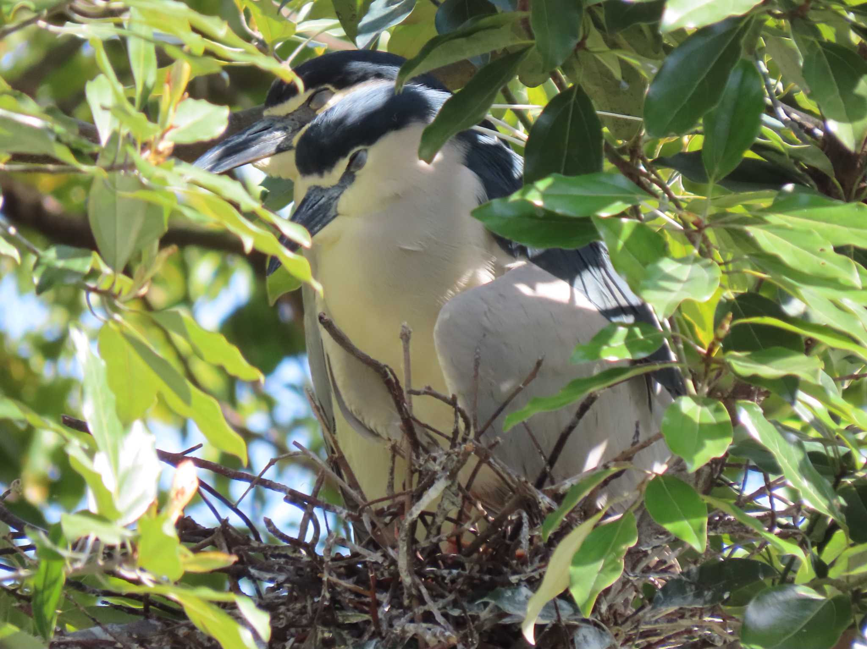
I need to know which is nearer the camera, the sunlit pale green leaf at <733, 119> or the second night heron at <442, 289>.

The sunlit pale green leaf.

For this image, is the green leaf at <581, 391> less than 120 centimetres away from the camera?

Yes.

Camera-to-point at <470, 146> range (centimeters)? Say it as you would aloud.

One hundred twenty-five centimetres.

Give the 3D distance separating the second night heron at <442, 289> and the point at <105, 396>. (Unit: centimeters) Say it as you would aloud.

Forty-five centimetres.

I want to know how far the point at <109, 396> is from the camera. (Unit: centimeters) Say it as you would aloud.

Eighty centimetres.

